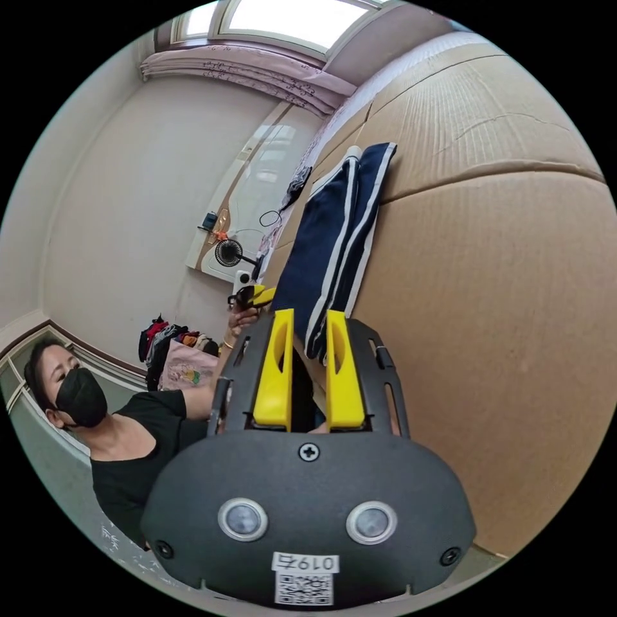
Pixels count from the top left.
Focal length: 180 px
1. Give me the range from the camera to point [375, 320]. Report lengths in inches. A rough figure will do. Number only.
10
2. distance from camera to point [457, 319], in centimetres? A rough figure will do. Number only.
15
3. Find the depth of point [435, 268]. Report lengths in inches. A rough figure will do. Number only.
7
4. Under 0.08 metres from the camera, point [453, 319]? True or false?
False.
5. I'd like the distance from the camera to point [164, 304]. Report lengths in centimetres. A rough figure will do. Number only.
197
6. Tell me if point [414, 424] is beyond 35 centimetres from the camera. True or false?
False.
